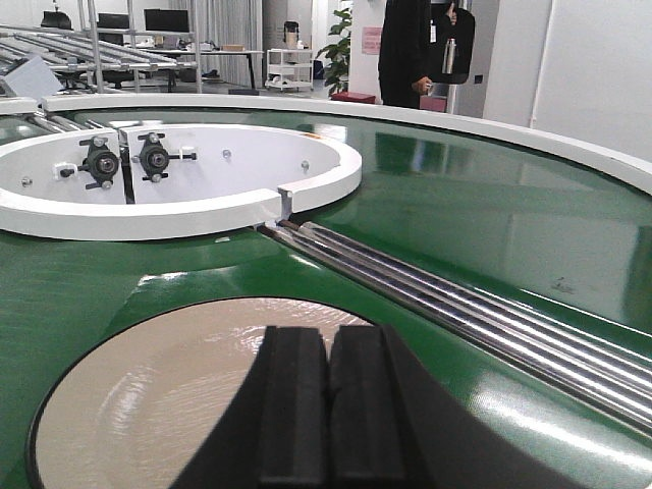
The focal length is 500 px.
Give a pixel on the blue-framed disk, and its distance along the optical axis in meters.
I can't find the blue-framed disk in this picture.
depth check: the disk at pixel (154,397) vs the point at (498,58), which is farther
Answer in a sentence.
Of the disk at pixel (154,397) and the point at (498,58), the one with the larger depth is the point at (498,58).
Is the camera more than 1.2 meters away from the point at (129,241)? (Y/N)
N
